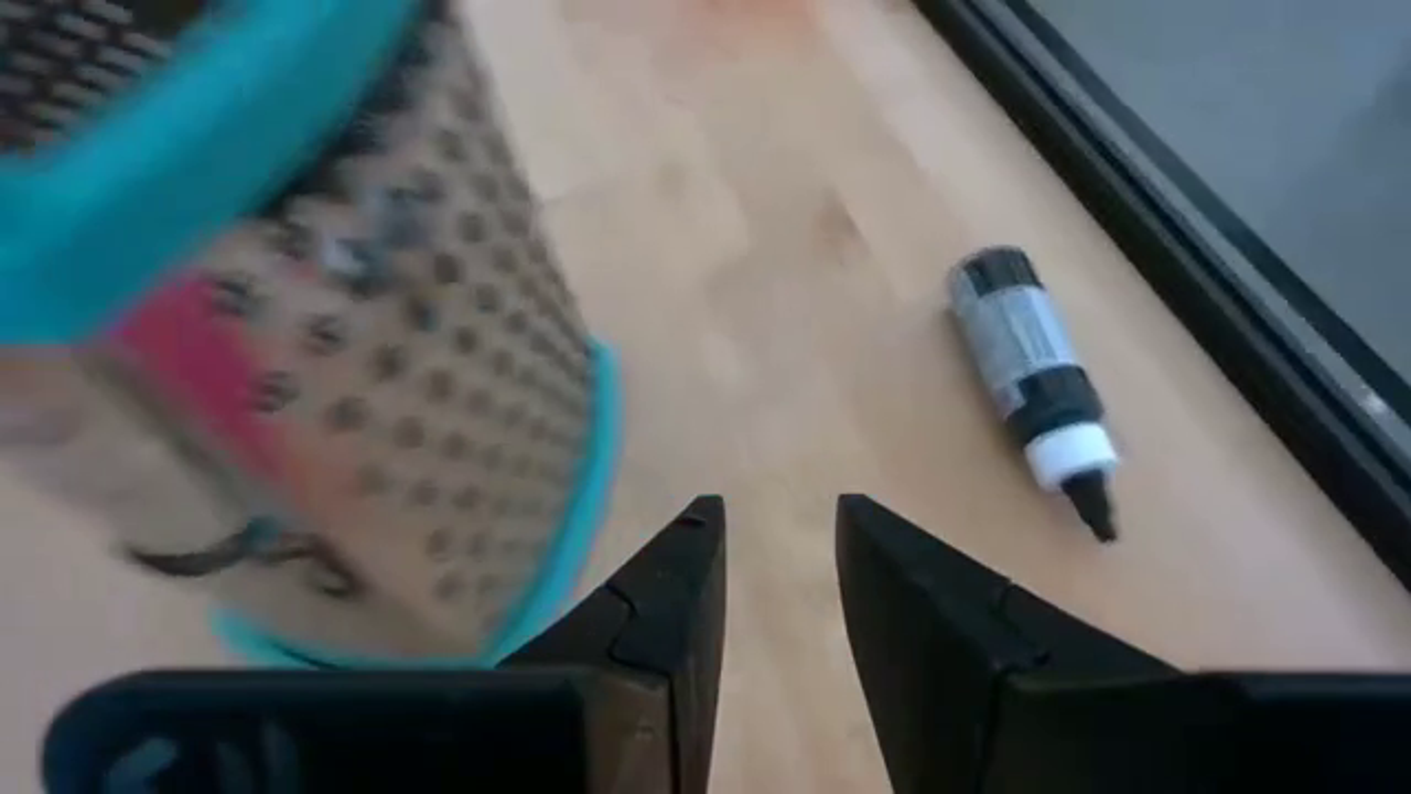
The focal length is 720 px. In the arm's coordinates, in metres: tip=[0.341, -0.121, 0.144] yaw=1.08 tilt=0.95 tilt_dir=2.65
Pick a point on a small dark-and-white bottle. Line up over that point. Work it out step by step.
Small dark-and-white bottle: at (1032, 376)
Where the gripper would land: (740, 711)
Gap right in the image ≈ 0.108 m
Gap up in the image ≈ 0.109 m
Image right, in the arm's axes = (cos(yaw), sin(yaw)) = (cos(1.08), sin(1.08)) = (0.471, 0.882)
Image up, in the arm's axes = (-sin(yaw), cos(yaw)) = (-0.882, 0.471)
Move = gap right × image right + gap up × image up = 0.108 × (0.471, 0.882) + 0.109 × (-0.882, 0.471) = (-0.045, 0.147) m
Goal = tip + move = (0.341, -0.121) + (-0.045, 0.147) = (0.296, 0.026) m
Distance to move = √((-0.045)² + 0.147²) = 0.154 m
Lined up already (within 0.02 m)? 0.154 ≥ 0.02, so no
